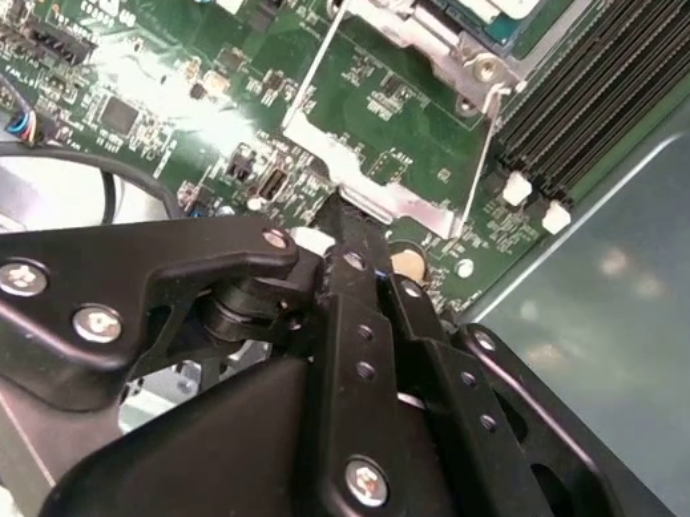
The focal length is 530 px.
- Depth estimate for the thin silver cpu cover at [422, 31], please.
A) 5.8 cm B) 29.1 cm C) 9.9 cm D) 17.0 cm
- D)
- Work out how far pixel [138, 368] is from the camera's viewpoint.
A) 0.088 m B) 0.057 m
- A)
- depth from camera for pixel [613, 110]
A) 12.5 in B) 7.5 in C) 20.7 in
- B)
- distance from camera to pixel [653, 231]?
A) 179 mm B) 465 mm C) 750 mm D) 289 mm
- A)
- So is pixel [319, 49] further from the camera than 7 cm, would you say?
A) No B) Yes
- B)
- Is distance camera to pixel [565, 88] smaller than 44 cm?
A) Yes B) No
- A)
